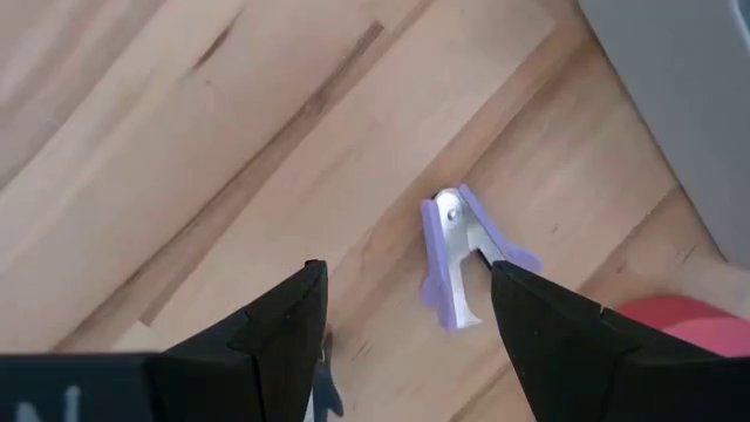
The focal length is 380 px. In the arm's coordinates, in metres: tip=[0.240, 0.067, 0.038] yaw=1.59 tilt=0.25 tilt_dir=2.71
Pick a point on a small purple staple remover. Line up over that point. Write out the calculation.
Small purple staple remover: pixel (462, 253)
Going straight down, the gripper lands at: (390, 247)
Gap right in the picture ≈ 0.025 m
Gap up in the picture ≈ 0.001 m
Picture right, in the arm's axes = (cos(yaw), sin(yaw)) = (cos(1.59), sin(1.59)) = (-0.019, 1.000)
Picture up, in the arm's axes = (-sin(yaw), cos(yaw)) = (-1.000, -0.019)
Move = gap right × picture right + gap up × picture up = 0.025 × (-0.019, 1.000) + 0.001 × (-1.000, -0.019) = (-0.001, 0.025) m
Goal = tip + move = (0.240, 0.067) + (-0.001, 0.025) = (0.239, 0.092) m
Distance to move = √((-0.001)² + 0.025²) = 0.025 m
Lined up before moving (within 0.02 m)? 0.025 ≥ 0.02, so no
